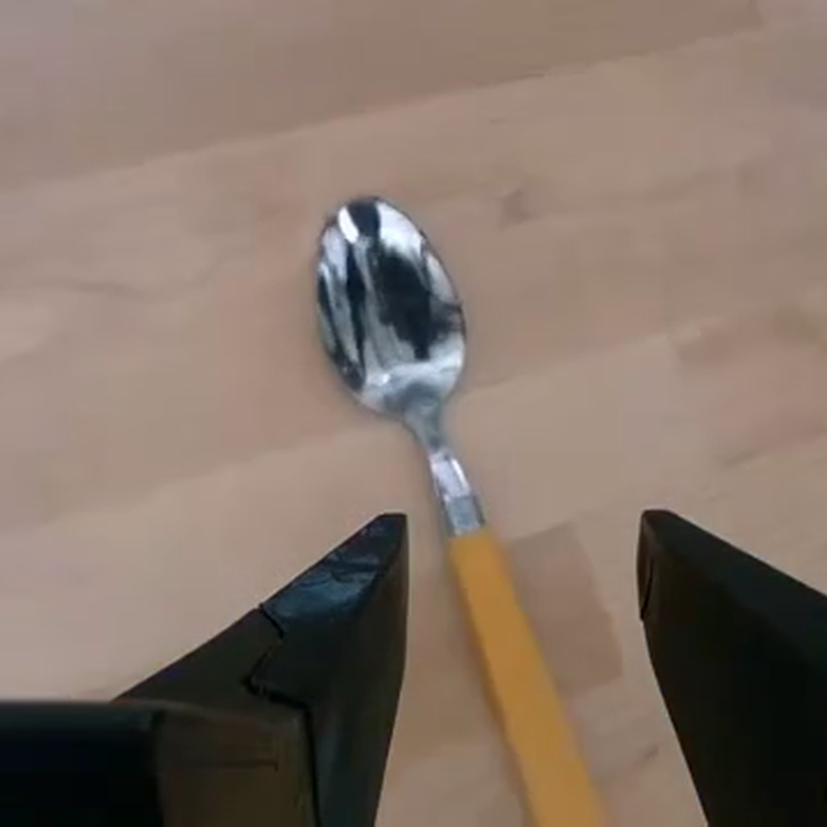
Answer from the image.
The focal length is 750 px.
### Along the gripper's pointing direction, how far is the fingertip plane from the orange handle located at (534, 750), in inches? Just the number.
2.6

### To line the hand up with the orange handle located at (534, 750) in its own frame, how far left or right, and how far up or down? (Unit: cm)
1.4 right and 10.1 down

